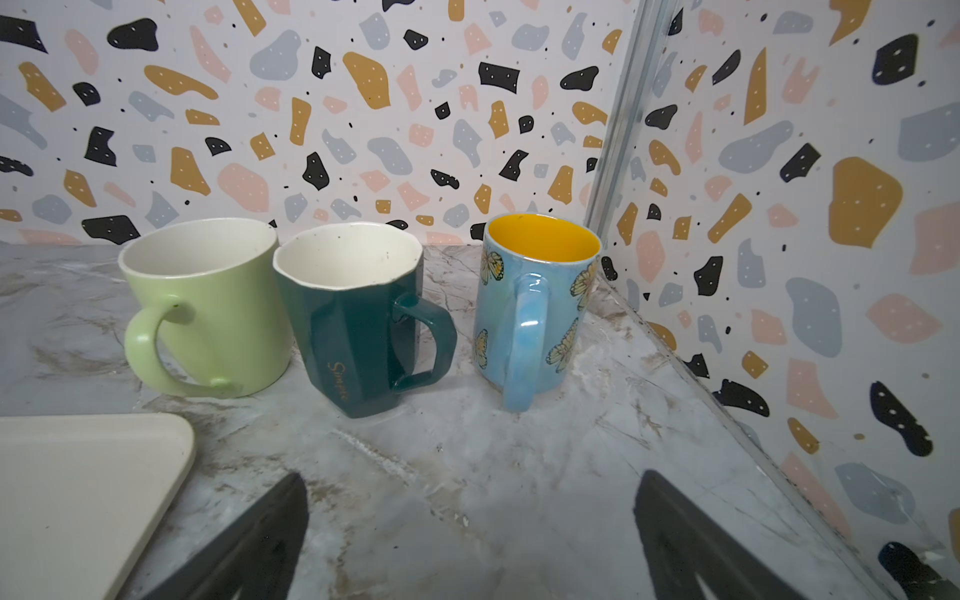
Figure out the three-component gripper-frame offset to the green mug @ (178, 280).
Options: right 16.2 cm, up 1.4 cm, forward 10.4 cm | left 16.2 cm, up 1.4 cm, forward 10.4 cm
left 16.2 cm, up 1.4 cm, forward 10.4 cm
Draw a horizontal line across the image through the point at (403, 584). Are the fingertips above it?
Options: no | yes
yes
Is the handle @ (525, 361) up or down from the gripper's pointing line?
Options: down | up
down
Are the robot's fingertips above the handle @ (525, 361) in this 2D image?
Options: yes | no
no
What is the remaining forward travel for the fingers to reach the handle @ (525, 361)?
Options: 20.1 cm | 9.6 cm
9.6 cm
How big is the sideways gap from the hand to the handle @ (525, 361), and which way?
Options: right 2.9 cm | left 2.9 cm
right 2.9 cm
